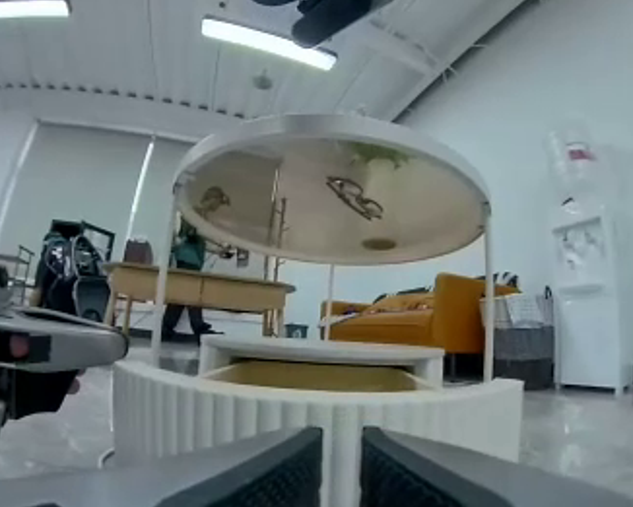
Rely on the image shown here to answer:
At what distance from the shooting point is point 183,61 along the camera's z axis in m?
2.96

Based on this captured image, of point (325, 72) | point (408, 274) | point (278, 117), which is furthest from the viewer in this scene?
point (325, 72)

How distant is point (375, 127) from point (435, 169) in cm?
10.8

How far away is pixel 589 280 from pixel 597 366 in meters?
0.36

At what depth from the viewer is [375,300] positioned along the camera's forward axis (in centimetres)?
317.8

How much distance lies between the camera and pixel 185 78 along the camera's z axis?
3.24 metres

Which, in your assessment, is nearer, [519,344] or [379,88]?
[519,344]

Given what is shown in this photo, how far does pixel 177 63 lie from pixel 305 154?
145.42 inches

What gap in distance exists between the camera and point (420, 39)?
2.45m

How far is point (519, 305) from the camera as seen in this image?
3.320 ft

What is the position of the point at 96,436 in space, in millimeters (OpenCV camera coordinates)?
(-414, 320, 409)

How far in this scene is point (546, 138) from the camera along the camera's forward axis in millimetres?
1281

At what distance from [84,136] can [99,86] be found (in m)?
0.72

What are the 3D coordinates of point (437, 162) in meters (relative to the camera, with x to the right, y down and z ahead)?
(0.142, -0.111, 0.326)

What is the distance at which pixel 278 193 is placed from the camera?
0.51m

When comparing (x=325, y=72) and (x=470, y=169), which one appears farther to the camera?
(x=325, y=72)

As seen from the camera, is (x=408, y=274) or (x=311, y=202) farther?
(x=408, y=274)

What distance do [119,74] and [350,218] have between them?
4.16 metres

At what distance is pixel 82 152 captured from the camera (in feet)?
11.14

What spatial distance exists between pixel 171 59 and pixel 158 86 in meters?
0.56

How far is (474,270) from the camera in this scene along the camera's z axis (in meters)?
1.96

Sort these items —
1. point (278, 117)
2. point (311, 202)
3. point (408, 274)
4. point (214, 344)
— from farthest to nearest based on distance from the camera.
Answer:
point (408, 274), point (311, 202), point (214, 344), point (278, 117)

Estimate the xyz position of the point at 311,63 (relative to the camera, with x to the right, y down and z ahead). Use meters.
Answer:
(-0.067, -1.770, 2.510)
